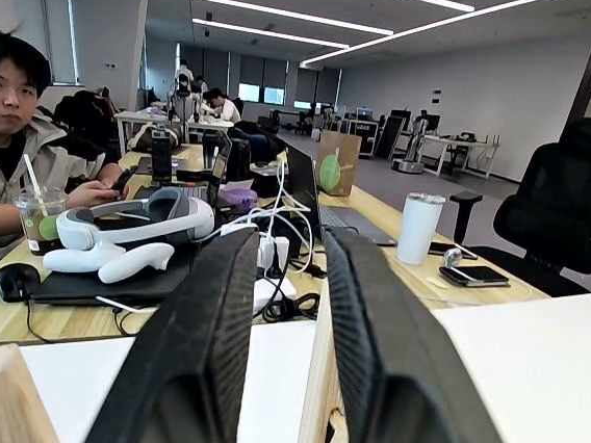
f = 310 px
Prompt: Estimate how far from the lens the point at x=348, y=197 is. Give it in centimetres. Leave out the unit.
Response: 143.5

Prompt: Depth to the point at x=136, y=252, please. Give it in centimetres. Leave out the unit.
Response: 58.6

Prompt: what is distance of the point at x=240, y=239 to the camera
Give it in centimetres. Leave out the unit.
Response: 8.5

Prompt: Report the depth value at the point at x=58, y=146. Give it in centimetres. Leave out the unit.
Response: 99.6

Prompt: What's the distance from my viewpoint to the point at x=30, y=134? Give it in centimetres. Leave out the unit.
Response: 92.9

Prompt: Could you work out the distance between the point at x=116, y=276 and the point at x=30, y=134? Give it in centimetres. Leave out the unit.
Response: 69.6

